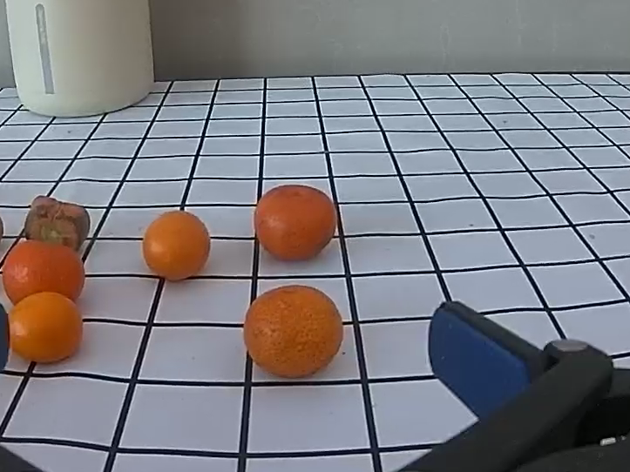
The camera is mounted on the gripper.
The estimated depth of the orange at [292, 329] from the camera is 24 cm.
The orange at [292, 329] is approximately 4 cm in width.
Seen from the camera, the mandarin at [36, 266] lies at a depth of 29 cm.
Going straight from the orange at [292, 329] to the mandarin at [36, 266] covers 12 cm.
